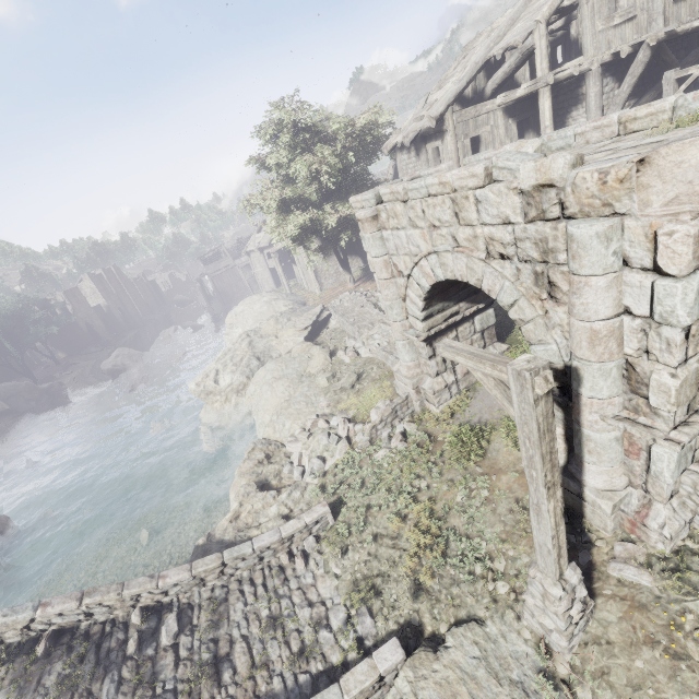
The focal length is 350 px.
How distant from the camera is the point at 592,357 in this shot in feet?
16.0

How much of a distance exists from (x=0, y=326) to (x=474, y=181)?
58845 millimetres

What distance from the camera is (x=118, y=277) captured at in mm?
75750

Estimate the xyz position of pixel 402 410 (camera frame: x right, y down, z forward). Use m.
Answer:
(1.66, 1.90, 10.97)

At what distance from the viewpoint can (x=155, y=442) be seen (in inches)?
893

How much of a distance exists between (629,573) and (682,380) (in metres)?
3.20

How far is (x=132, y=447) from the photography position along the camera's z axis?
76.5 feet

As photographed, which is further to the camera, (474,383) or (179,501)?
(179,501)

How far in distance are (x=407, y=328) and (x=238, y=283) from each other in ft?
185

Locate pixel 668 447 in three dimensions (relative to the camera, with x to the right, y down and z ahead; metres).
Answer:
(4.13, 1.26, 4.52)

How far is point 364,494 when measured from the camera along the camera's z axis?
945cm

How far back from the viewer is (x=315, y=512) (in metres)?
9.31

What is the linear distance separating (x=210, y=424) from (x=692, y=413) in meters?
19.8

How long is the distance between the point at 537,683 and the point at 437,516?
3.12 meters

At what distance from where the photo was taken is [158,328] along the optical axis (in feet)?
228

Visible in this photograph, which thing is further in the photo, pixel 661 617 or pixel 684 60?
pixel 684 60

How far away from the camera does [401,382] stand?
36.7 ft

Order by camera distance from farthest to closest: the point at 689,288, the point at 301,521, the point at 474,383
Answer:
the point at 474,383
the point at 301,521
the point at 689,288

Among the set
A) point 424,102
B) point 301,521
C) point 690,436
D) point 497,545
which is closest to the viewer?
point 690,436

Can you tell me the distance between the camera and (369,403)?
1266cm

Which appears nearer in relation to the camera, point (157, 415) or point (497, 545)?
point (497, 545)

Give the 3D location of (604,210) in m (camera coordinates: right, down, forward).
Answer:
(3.05, -1.67, 4.18)

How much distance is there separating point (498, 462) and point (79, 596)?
9654 mm
